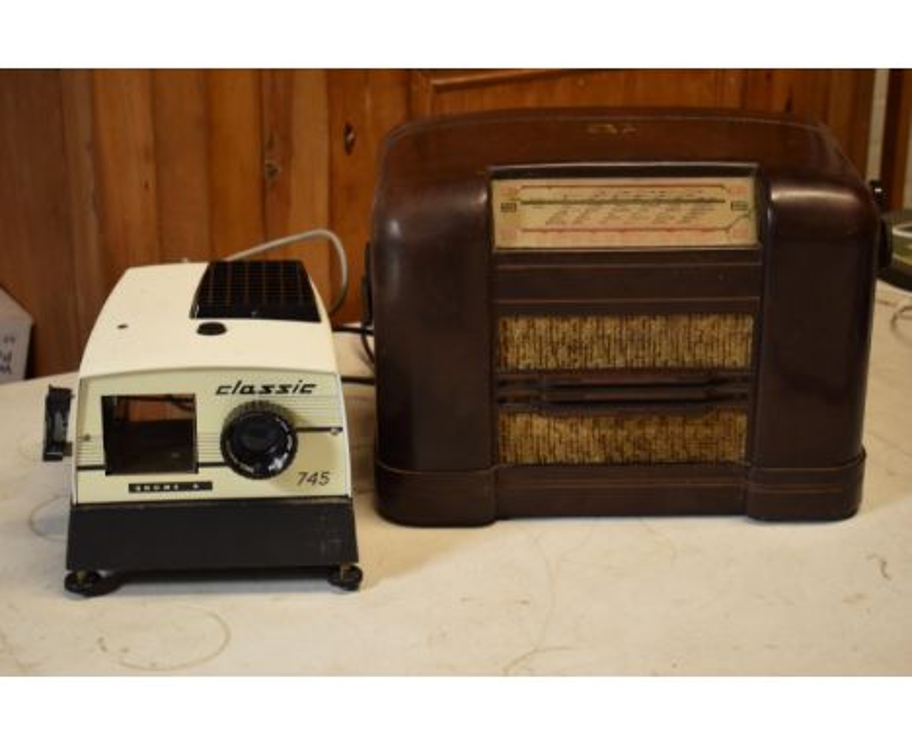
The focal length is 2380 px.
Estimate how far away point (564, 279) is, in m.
1.718
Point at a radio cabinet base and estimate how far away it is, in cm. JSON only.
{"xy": [618, 494], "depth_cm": 178.6}
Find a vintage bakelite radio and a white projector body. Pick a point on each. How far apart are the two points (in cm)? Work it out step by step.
Vintage bakelite radio: pixel (620, 316), depth ≈ 173.3 cm
White projector body: pixel (209, 426), depth ≈ 165.5 cm
Gap across the image ≈ 30.2 cm
Depth gap = 173.3 − 165.5 = 7.8 cm
Total distance = √(gap across the image² + depth gap²) = √(30.2² + 7.8²) = 31.2 cm
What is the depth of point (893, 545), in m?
1.757
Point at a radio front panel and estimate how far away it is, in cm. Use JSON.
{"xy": [636, 334], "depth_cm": 174.1}
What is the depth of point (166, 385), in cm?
163.7
